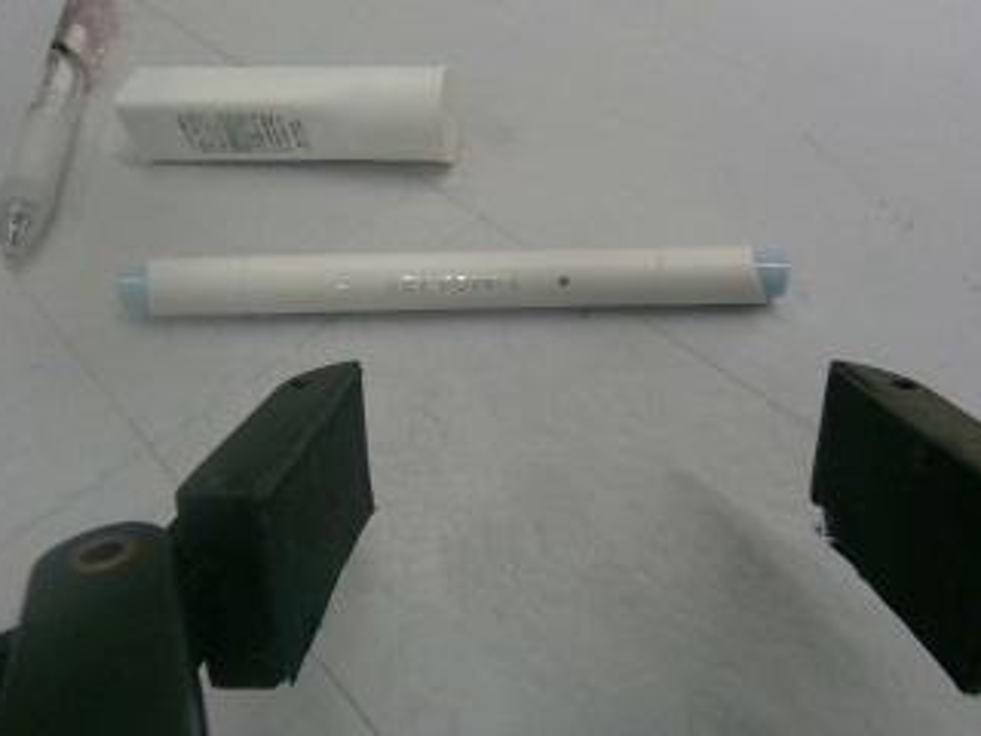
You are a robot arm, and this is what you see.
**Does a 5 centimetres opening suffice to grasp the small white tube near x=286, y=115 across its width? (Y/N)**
Y

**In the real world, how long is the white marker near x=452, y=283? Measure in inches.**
roughly 5.8 inches

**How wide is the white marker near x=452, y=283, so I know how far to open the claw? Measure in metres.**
roughly 0.013 metres

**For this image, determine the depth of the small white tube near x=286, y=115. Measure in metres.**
roughly 0.171 metres

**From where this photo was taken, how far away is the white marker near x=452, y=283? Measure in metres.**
roughly 0.145 metres

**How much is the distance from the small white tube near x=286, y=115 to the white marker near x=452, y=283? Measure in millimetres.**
roughly 70 millimetres

